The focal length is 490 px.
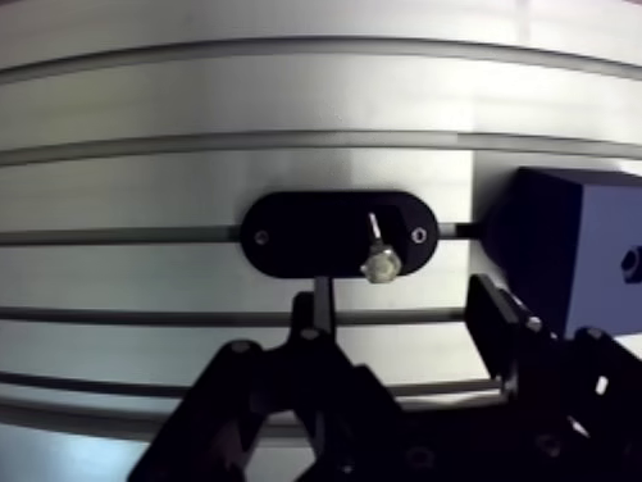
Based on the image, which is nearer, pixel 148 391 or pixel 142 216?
pixel 142 216

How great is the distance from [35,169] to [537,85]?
0.291 metres

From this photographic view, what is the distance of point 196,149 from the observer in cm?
25.6

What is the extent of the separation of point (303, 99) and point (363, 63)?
3.7 centimetres

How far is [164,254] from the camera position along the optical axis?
265mm

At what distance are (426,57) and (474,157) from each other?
6.0 centimetres

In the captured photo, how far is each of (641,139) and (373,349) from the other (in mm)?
213

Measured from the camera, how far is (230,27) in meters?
0.236

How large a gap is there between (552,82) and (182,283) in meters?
0.240

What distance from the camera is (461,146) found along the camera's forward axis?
0.859 ft

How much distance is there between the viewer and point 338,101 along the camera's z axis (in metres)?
0.248

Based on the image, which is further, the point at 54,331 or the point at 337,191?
the point at 54,331

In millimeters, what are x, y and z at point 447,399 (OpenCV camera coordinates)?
(81, 100, 294)

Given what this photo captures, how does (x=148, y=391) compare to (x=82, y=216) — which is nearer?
(x=82, y=216)

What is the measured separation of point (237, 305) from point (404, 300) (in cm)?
9.4

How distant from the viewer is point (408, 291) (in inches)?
10.81

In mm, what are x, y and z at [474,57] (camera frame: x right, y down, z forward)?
(84, -101, 248)

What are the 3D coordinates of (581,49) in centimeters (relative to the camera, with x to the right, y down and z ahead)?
(15.1, -11.1, 24.1)

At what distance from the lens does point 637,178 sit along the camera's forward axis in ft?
0.744

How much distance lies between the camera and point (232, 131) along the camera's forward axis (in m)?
0.250

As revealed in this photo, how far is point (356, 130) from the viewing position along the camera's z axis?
9.91 inches
